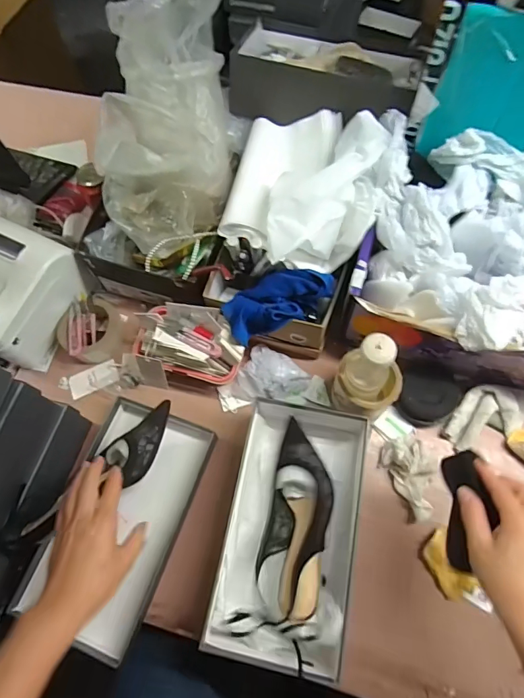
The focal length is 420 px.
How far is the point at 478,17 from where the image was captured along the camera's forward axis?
0.49 meters

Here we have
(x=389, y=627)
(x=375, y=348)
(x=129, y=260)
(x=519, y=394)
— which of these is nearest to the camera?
(x=375, y=348)

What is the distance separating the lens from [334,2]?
71.6 centimetres

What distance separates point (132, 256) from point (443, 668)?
736mm

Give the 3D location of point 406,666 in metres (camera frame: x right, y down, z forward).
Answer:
(0.180, 0.395, 0.519)

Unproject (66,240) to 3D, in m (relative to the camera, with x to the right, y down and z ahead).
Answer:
(-0.357, -0.198, 0.761)

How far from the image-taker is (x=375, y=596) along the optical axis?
56.0cm

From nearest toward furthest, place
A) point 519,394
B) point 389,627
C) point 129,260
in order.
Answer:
1. point 389,627
2. point 519,394
3. point 129,260

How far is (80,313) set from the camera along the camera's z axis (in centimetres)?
69.5

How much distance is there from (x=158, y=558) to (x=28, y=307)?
40.5 centimetres

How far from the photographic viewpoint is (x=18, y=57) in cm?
166.9

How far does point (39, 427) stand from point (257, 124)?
1.851 ft

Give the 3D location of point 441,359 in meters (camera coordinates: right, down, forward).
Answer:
(0.265, 0.016, 0.618)

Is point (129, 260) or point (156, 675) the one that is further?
point (129, 260)

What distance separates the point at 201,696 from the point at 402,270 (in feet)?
1.95

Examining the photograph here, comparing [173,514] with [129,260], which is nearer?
[173,514]

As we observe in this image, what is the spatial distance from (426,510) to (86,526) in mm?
434

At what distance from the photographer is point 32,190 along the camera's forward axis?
808 mm

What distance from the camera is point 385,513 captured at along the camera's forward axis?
23.36 inches

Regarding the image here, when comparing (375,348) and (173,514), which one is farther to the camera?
(173,514)

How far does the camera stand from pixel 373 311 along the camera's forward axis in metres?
0.55

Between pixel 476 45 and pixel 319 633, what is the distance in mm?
717

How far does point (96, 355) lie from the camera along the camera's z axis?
2.212 feet
